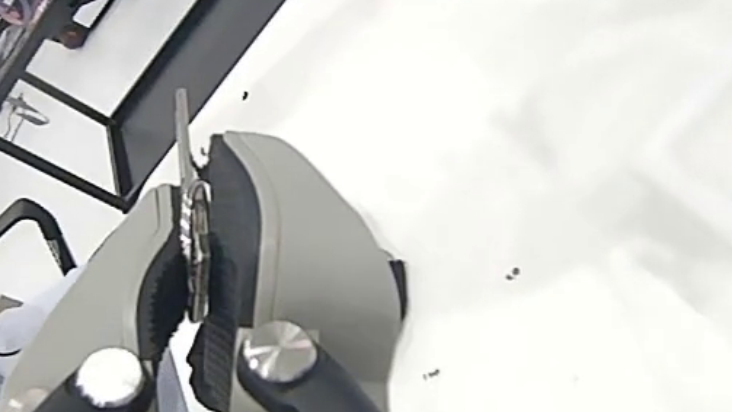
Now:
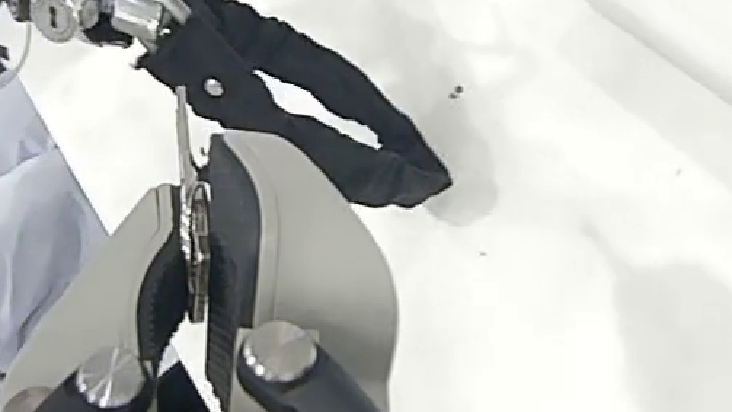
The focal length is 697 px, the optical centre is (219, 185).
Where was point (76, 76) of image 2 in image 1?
hidden
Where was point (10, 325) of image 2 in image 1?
out of view
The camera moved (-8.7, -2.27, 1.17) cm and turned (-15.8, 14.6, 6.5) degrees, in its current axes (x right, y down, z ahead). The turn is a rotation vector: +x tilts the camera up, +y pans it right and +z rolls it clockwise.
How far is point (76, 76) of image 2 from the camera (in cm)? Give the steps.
Match in image 1: hidden, so can't triangulate
Depth by eye ≈ 69.7 cm
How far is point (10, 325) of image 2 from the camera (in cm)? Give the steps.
Match in image 1: out of view, so can't triangulate
Depth by eye ≈ 86.8 cm
